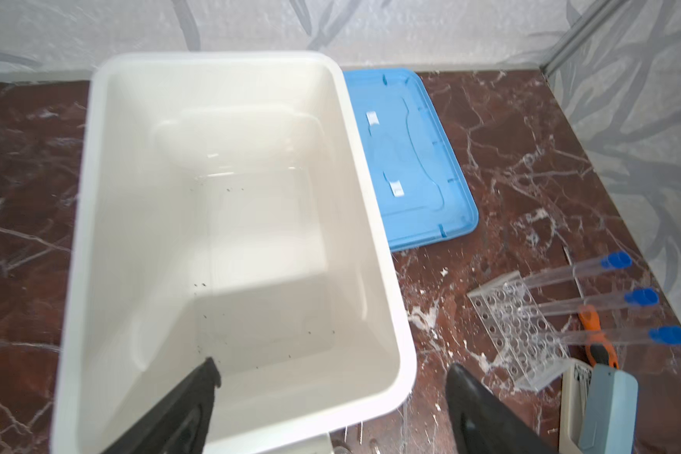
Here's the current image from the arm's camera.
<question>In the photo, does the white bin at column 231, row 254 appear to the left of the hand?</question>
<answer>Yes</answer>
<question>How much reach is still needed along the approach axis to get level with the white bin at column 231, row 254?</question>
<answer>About 25.7 cm</answer>
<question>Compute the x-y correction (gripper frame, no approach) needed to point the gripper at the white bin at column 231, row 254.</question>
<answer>Left: 13.5 cm, down: 10.5 cm</answer>
